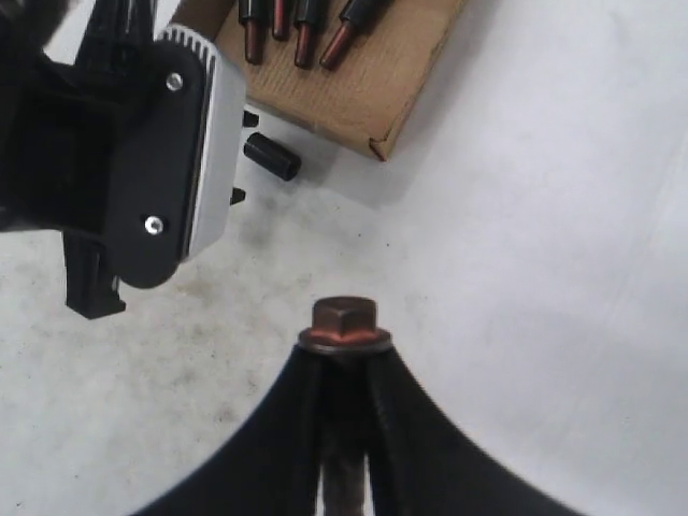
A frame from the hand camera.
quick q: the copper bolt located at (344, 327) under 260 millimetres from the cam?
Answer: Yes.
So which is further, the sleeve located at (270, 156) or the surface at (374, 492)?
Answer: The sleeve located at (270, 156).
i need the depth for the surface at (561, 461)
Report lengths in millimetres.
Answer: Approximately 276 millimetres.
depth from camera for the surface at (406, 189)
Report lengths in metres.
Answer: Approximately 0.318 metres.
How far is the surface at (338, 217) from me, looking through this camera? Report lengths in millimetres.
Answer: Approximately 325 millimetres.
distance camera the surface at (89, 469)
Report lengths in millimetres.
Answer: Approximately 337 millimetres.
